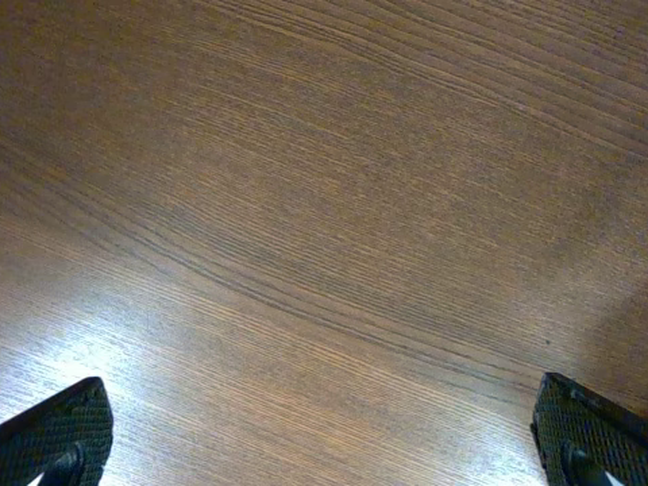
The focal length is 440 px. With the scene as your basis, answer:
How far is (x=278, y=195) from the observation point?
27.6 cm

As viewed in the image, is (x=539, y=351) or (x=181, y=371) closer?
(x=539, y=351)

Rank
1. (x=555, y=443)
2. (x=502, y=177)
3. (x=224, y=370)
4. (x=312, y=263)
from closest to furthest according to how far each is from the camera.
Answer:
(x=555, y=443)
(x=502, y=177)
(x=312, y=263)
(x=224, y=370)

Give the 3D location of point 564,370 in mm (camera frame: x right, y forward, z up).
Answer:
(152, 273, -80)

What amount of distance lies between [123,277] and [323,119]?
0.566 ft

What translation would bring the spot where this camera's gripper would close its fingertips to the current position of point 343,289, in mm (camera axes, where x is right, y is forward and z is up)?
(13, 187, 4)

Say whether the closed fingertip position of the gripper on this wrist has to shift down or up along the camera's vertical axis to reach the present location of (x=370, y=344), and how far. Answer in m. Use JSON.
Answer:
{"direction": "down", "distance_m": 0.033}

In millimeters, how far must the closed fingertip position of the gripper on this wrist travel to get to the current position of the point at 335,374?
206

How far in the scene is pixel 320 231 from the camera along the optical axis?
0.28 metres

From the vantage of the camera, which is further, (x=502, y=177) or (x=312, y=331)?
(x=312, y=331)

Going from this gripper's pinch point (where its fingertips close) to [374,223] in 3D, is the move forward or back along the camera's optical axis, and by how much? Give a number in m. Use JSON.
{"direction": "forward", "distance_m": 0.176}

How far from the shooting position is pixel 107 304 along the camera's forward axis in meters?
0.31

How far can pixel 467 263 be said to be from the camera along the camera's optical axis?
0.27 metres

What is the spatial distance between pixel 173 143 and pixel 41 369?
0.20 meters

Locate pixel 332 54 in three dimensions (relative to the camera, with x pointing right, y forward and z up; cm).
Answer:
(0.5, 25.6, 11.0)

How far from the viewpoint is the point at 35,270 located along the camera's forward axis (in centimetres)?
30.9

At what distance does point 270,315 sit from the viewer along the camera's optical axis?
0.958ft

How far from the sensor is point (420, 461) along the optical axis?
298mm

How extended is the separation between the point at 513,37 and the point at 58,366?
14.69 inches

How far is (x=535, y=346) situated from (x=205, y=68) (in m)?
0.27

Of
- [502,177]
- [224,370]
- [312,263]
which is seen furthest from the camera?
[224,370]

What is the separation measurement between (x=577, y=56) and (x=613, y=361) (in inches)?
7.23

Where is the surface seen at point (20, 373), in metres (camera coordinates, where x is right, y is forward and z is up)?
(-0.227, 0.327, -0.098)

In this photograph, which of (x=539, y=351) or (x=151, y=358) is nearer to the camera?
(x=539, y=351)

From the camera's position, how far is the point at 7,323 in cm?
32.0

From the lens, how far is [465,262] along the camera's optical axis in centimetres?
26.9

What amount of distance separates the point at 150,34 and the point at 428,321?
248 millimetres
